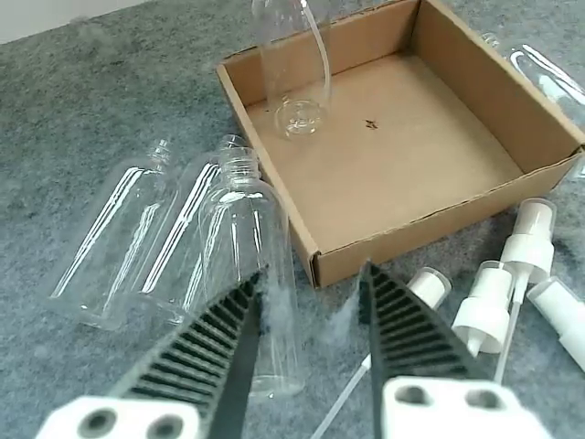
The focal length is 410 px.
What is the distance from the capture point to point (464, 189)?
0.244m

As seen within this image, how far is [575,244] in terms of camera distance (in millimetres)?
222

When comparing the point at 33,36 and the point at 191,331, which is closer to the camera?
the point at 191,331

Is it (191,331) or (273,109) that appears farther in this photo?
(273,109)

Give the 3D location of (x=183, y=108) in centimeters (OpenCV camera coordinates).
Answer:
(-7.9, -8.1, 30.3)

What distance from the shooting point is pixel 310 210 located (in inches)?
9.71

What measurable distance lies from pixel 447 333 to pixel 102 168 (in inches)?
9.91

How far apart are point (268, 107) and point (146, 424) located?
250 mm

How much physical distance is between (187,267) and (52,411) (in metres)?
0.094

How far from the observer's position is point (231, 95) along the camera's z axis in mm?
248

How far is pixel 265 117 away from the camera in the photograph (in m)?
0.288

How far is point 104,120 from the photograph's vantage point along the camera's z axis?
0.303 metres

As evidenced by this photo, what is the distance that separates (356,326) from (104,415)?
0.502ft

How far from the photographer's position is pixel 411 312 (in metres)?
0.108

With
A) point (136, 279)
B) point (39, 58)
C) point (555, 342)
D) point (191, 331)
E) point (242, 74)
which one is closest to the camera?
point (191, 331)

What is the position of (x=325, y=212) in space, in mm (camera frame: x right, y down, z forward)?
(20, -4, 245)

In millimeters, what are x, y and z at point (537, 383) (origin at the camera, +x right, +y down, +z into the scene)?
(112, 75, 189)

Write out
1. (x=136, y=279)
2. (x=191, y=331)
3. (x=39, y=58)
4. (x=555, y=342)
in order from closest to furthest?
(x=191, y=331)
(x=555, y=342)
(x=136, y=279)
(x=39, y=58)

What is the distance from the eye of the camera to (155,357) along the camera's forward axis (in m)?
0.090

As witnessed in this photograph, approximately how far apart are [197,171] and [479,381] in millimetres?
223

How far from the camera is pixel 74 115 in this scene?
0.309 metres
